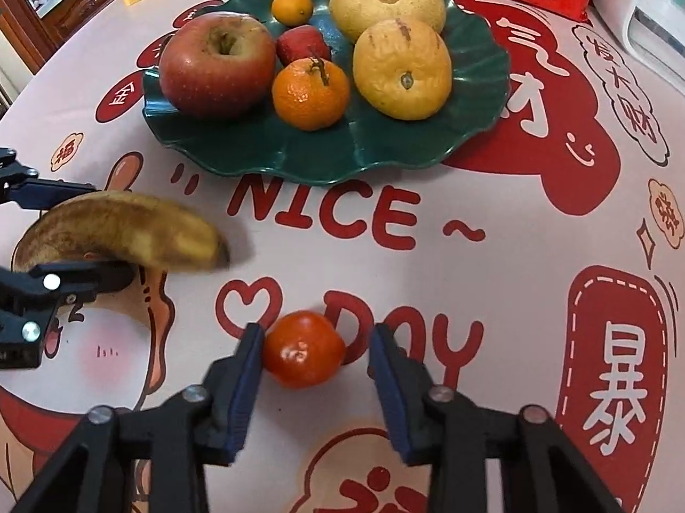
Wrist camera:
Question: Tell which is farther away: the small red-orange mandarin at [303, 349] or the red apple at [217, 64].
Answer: The red apple

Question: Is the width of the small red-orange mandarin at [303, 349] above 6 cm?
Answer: No

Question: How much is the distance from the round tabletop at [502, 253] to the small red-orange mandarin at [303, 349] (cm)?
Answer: Approximately 10.1 cm

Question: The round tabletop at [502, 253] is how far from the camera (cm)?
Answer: Approximately 13.5 cm

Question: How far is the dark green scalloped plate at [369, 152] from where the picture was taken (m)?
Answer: Approximately 0.144 m

